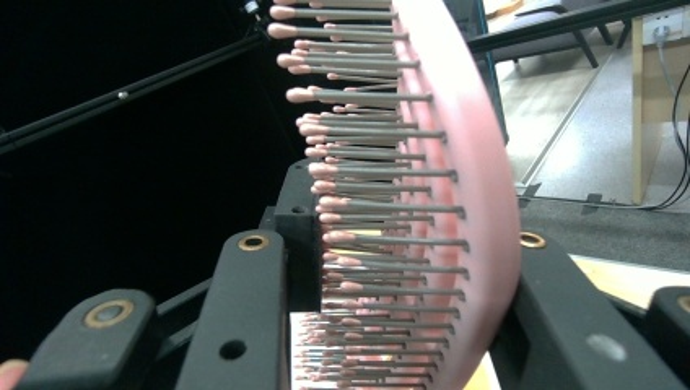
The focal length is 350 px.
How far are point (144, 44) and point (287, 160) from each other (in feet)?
1.928

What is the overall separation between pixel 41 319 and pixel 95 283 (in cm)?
14.5

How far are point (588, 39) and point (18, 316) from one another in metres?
3.997

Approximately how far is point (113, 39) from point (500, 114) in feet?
5.883

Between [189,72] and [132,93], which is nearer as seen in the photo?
[132,93]

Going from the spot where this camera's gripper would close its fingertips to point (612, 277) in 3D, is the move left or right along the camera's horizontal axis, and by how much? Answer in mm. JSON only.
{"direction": "right", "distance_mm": 280}

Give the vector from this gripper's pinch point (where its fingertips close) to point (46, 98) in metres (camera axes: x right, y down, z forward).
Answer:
(-0.763, -0.256, 0.774)

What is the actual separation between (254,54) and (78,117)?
57.9 centimetres

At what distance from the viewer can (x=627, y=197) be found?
1.399 metres

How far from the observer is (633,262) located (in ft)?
3.795

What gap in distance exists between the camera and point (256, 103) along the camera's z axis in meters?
1.268

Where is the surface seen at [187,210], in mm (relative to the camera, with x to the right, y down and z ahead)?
(-506, 47, 1142)

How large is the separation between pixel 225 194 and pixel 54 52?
1.922 feet

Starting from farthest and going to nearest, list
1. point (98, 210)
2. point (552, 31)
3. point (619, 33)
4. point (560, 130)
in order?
1. point (619, 33)
2. point (560, 130)
3. point (98, 210)
4. point (552, 31)

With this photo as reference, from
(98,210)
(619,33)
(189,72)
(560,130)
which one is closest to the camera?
(98,210)

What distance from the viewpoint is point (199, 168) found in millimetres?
1156

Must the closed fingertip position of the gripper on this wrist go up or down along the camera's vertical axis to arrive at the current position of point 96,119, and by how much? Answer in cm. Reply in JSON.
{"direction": "up", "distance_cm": 21.8}

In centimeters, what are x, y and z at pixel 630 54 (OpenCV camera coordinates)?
(214.7, -106.2, 262.4)

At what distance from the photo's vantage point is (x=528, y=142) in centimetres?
207.0

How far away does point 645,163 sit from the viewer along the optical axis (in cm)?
133.0

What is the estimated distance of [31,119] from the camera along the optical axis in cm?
87.2

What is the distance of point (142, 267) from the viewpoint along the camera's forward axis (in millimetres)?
1074

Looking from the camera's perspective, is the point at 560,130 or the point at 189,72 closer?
the point at 189,72

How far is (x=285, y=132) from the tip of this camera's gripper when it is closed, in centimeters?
128.4

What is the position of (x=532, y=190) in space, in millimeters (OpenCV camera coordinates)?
(896, -24, 1668)

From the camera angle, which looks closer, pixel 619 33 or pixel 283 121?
pixel 283 121

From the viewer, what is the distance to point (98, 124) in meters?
0.963
